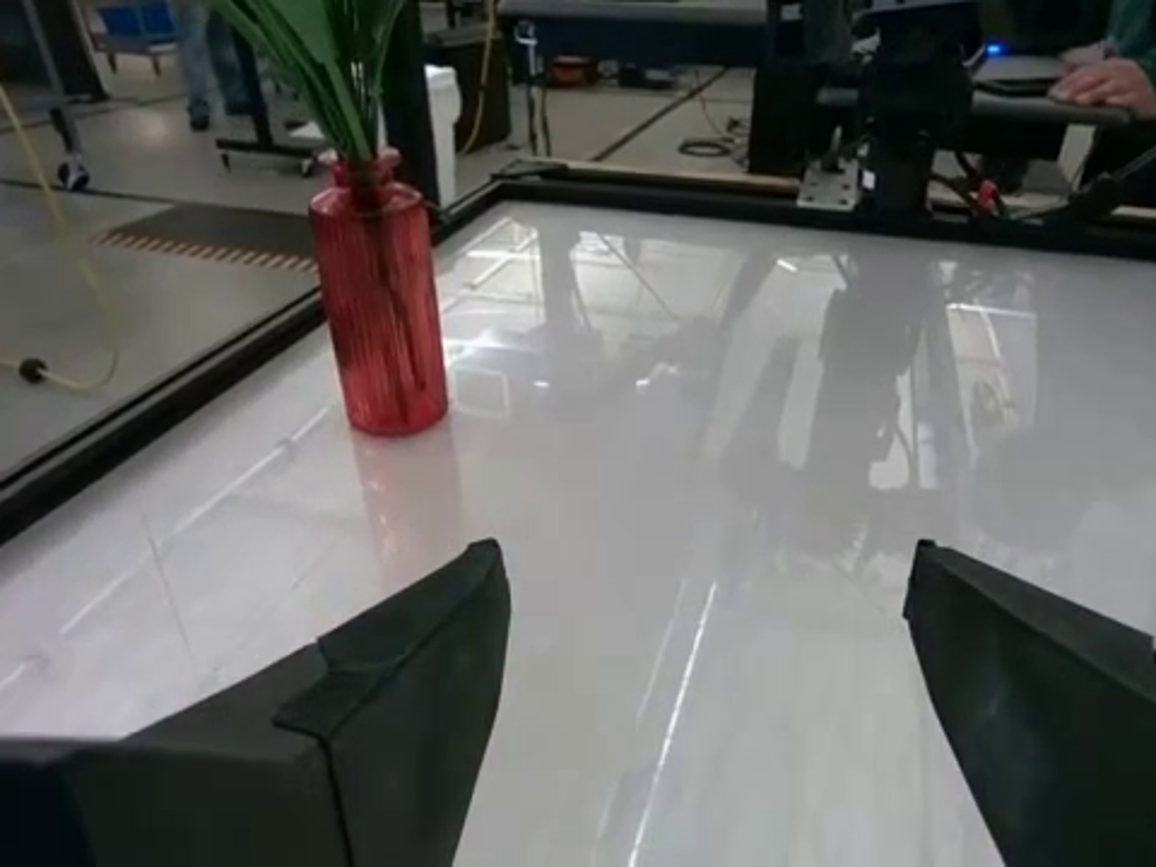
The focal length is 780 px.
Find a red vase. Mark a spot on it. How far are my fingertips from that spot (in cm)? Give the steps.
Where the fingertips would meet: pixel (715, 577), depth ≈ 11.0 cm
Red vase: pixel (364, 213), depth ≈ 34.1 cm
Ahead = object depth − fingertip depth = 34.1 − 11.0 = 23.1 cm
Right of the fingertips ≈ -13.2 cm
Down from the fingertips ≈ -11.9 cm
Distance = √(ahead² + right² + down²) = √(23.1² + (-13.2)² + (-11.9)²) = 29.1 cm
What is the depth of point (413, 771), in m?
0.073
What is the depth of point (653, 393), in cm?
44.2
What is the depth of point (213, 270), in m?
2.840
